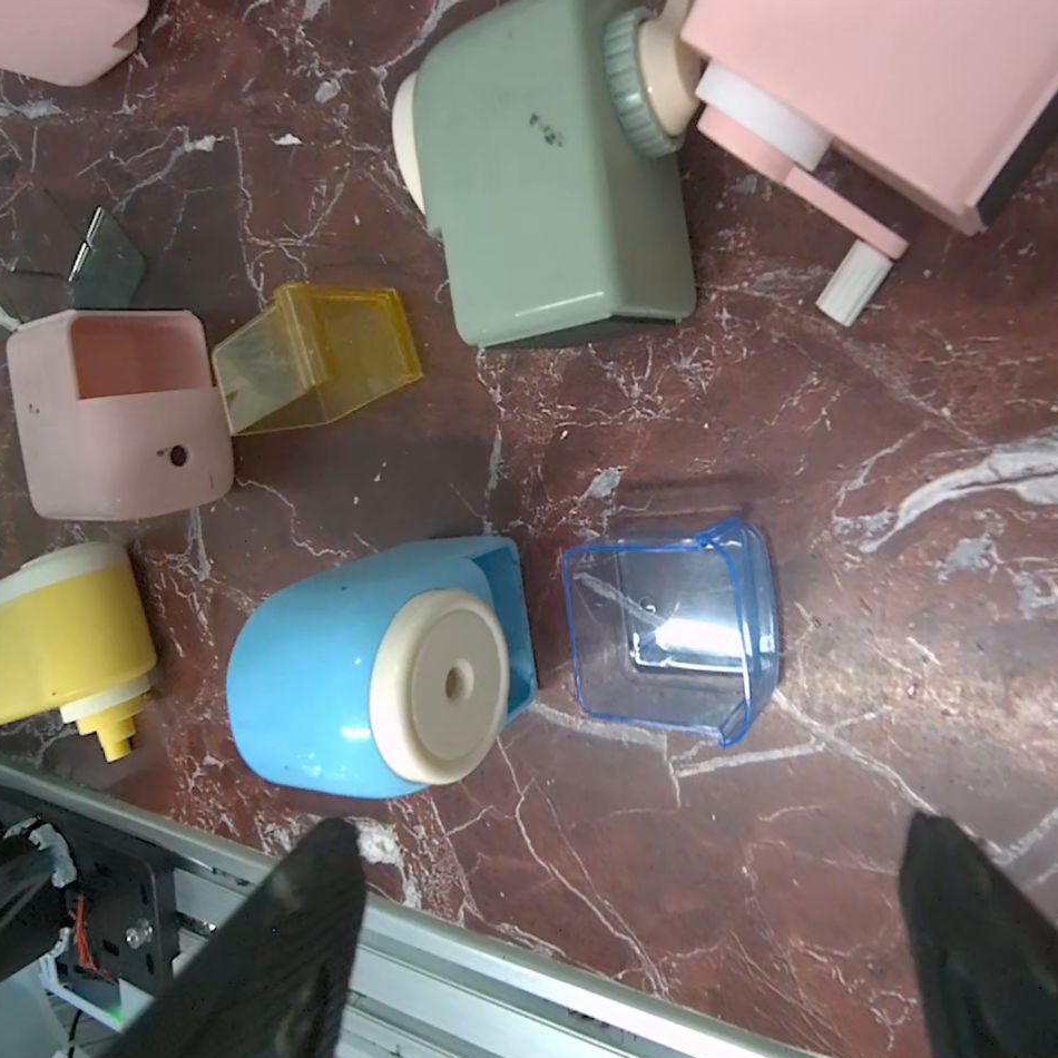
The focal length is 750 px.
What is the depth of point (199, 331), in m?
0.334
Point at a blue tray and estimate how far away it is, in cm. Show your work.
Location: (670, 633)
Edge pixels: (664, 516), (680, 731)
Size in the image = sqrt((680 - 664)^2 + (731 - 516)^2) = 216 px
Actual size ≈ 6.7 cm
Distance from the camera = focal length * actual size / size in the image = 750 * 6.7 / 216 = 23.3 cm
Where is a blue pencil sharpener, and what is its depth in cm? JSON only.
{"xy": [354, 666], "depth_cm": 19.8}
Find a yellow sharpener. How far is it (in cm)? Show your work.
Location: (58, 636)
Edge pixels: (34, 560), (85, 734)
Size in the image = sqrt((85 - 34)^2 + (734 - 560)^2) = 181 px
Actual size ≈ 7.9 cm
Distance from the camera = focal length * actual size / size in the image = 750 * 7.9 / 181 = 32.7 cm
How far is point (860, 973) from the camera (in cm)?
22.9
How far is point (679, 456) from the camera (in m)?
0.239
